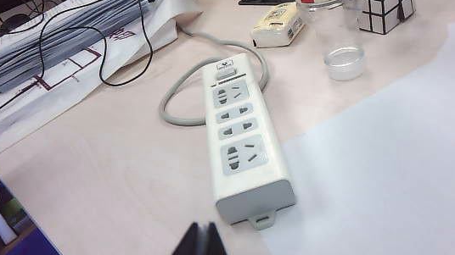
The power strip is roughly 5.4 cm across.
